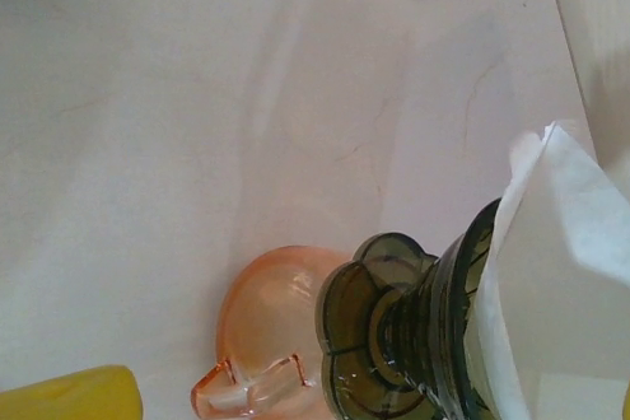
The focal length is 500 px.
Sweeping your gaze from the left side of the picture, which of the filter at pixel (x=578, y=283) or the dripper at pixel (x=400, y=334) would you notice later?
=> the filter
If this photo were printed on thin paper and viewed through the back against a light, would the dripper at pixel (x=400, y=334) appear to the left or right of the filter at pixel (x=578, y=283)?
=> right
